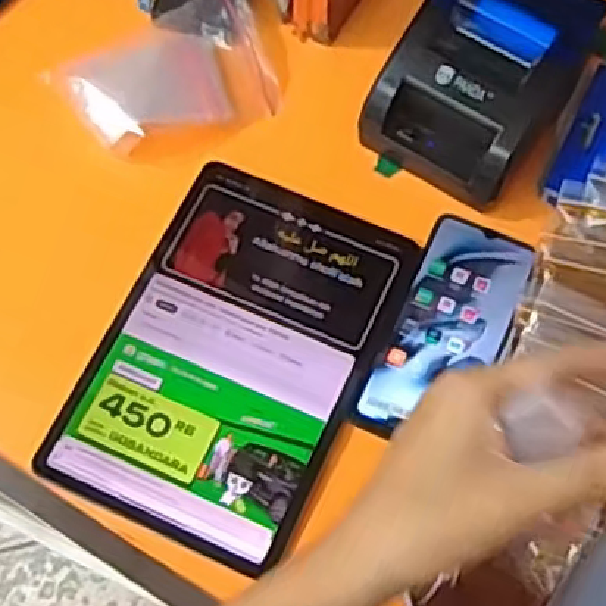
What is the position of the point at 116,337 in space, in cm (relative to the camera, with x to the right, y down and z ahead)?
(-12.2, 2.3, 56.1)

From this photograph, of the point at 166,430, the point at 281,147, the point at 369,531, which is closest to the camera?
the point at 369,531

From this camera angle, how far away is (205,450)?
53.1 cm

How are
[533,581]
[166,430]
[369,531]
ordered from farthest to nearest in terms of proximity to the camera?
1. [166,430]
2. [533,581]
3. [369,531]

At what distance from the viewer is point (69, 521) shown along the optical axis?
0.515 meters

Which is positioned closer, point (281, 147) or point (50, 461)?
point (50, 461)

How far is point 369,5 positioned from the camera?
26.71 inches

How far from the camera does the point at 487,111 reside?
0.574 m

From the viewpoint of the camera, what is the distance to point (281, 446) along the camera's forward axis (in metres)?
0.535

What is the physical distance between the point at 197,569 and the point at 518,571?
0.184 m

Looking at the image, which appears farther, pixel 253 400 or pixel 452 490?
pixel 253 400

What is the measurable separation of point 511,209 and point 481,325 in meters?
0.091

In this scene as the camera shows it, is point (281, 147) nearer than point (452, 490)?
No

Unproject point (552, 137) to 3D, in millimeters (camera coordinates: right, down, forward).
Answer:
(176, -116, 626)

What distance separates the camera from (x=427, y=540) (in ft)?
1.040

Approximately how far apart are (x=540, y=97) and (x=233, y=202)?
215mm

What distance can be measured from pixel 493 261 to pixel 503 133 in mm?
84

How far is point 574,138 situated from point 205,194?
10.28 inches

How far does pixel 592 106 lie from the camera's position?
63.0cm

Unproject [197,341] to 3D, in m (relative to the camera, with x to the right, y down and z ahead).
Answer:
(-0.069, 0.026, 0.562)

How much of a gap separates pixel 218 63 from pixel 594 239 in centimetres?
29.5

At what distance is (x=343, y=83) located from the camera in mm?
660

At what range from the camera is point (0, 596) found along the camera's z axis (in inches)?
51.01
